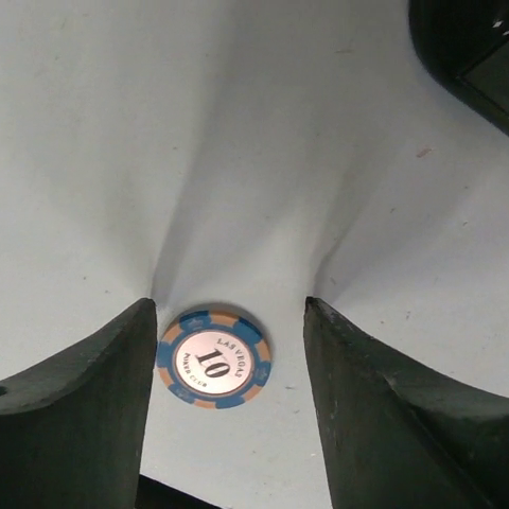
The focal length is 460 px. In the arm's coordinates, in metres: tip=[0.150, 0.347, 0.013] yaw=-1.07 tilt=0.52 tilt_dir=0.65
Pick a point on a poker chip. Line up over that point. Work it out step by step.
Poker chip: pixel (213, 355)
Spot straight below the gripper: (230, 305)
Gap right in the picture ≈ -0.005 m
Gap up in the picture ≈ -0.020 m
Picture right, in the arm's axes = (cos(yaw), sin(yaw)) = (cos(-1.07), sin(-1.07)) = (0.480, -0.877)
Picture up, in the arm's axes = (-sin(yaw), cos(yaw)) = (0.877, 0.480)
Move = gap right × picture right + gap up × picture up = -0.005 × (0.480, -0.877) + (-0.020) × (0.877, 0.480) = (-0.020, -0.005) m
Goal = tip + move = (0.150, 0.347) + (-0.020, -0.005) = (0.130, 0.342) m
Length of the move = √((-0.020)² + (-0.005)²) = 0.021 m
Lined up before moving (within 0.02 m)? 0.021 ≥ 0.02, so no
